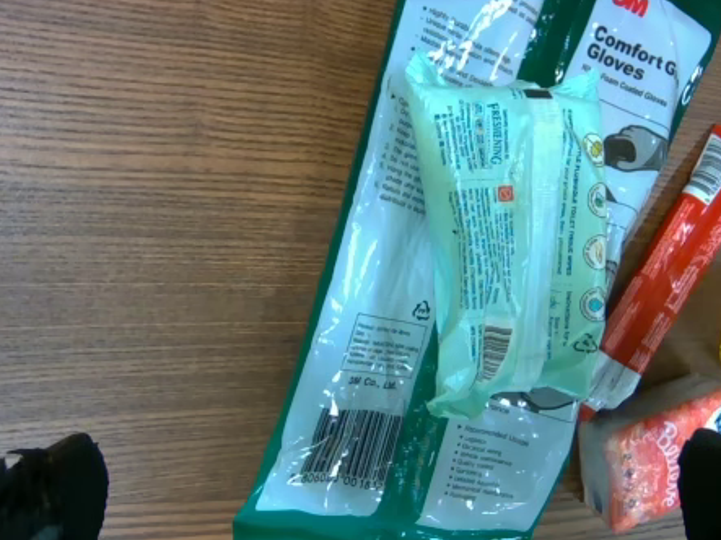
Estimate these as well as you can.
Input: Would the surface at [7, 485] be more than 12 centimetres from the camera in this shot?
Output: no
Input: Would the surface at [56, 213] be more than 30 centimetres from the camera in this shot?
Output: no
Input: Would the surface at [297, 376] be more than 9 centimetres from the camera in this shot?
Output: yes
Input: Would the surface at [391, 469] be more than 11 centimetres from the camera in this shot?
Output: yes
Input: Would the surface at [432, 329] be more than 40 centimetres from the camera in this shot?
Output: no
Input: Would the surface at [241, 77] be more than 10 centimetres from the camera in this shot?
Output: yes
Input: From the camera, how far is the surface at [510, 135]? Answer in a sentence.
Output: The depth is 17.5 centimetres.
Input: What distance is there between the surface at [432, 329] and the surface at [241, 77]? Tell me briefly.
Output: About 11.6 centimetres, straight-line.
